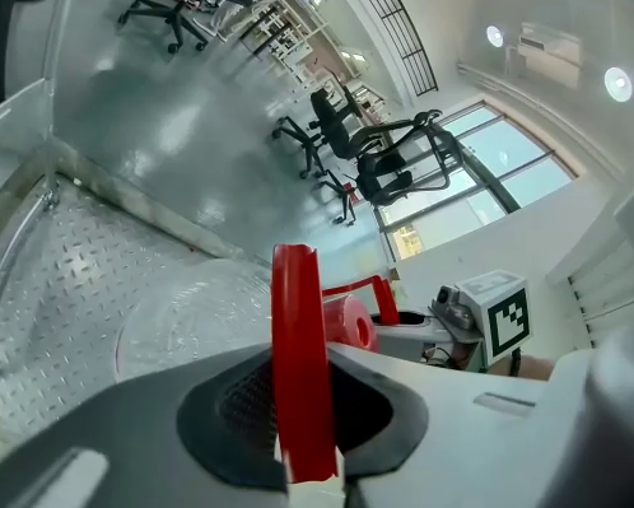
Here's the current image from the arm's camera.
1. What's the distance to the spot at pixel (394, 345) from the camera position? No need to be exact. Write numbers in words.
Eighteen centimetres
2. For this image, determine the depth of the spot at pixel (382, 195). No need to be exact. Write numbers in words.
One hundred fifty-six centimetres
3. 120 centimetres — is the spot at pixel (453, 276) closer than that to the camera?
No
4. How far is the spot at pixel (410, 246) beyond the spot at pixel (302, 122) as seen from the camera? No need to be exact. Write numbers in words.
One hundred sixty-one centimetres
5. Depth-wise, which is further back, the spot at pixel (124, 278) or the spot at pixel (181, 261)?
The spot at pixel (181, 261)
